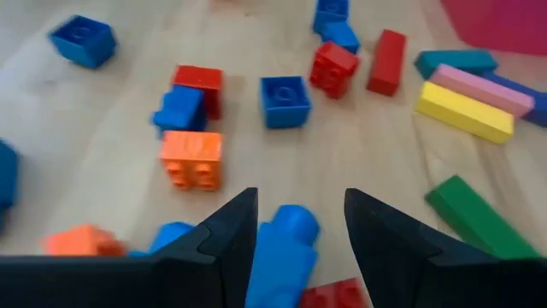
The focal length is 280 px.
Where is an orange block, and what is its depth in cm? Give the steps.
Location: (191, 154)
Edges: (162, 160), (219, 161)
Apparent size = √((219 − 162)² + (161 − 160)²) = 57 px
Actual size ≈ 3.1 cm
Depth = focal length × actual size ÷ apparent size = 280 × 3.1 ÷ 57 = 15.2 cm
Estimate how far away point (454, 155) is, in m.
0.21
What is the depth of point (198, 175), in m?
0.16
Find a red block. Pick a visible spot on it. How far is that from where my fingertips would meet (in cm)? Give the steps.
Where the fingertips would meet: at (301, 205), depth ≈ 11.0 cm
Red block: at (386, 68), depth ≈ 23.6 cm
Ahead = object depth − fingertip depth = 23.6 − 11.0 = 12.6 cm
Right of the fingertips ≈ 8.5 cm
Down from the fingertips ≈ -9.4 cm
Total distance = √(ahead² + right² + down²) = √(12.6² + 8.5² + (-9.4)²) = 17.9 cm
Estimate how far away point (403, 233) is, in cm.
6.9
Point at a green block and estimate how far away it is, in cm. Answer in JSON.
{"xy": [464, 210], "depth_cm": 17.0}
